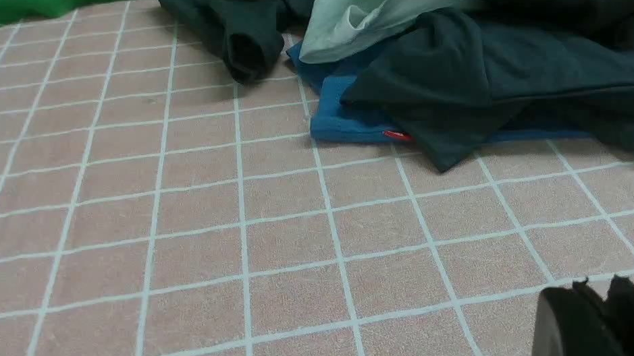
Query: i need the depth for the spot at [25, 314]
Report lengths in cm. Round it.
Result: 30cm
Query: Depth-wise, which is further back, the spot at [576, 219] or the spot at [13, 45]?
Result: the spot at [13, 45]
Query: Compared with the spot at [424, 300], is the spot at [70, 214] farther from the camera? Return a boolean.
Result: true
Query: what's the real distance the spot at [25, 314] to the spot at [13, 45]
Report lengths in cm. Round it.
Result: 32cm
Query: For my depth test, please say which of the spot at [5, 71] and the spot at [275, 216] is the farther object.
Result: the spot at [5, 71]
